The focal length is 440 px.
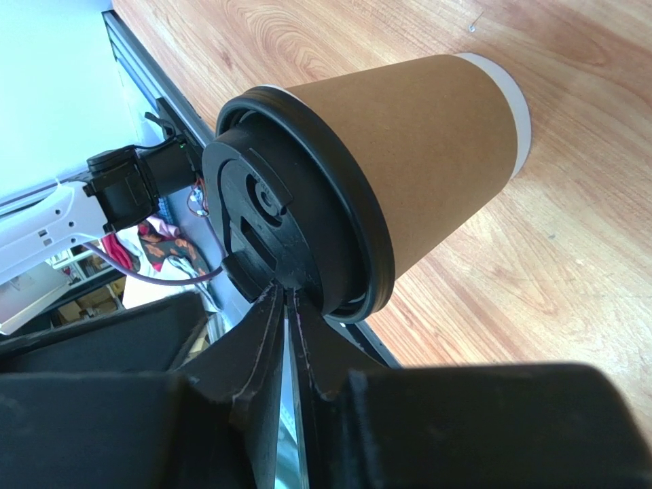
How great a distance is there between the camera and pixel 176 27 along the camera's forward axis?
431mm

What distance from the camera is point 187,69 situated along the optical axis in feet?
1.519

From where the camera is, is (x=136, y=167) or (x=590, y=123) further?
(x=136, y=167)

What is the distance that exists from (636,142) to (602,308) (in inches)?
2.79

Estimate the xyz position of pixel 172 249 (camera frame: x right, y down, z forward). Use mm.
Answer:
(-324, 11, 898)

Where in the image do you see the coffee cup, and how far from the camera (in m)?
(414, 153), 0.131 m

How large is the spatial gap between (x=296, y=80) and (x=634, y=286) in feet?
0.733

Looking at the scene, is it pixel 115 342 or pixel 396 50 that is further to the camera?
pixel 396 50

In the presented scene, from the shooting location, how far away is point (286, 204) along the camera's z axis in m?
0.118

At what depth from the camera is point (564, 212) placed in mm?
180

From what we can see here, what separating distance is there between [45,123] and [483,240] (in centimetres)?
78.9

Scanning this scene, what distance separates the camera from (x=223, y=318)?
3.063 ft

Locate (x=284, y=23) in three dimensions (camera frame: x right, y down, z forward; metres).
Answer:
(-0.027, -0.141, 0.276)

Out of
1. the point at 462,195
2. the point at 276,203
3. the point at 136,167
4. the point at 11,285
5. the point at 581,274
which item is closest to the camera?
the point at 276,203

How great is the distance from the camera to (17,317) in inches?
33.63

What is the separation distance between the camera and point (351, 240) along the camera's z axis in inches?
4.81

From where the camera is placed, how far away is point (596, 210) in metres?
0.169

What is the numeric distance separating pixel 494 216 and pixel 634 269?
0.059m
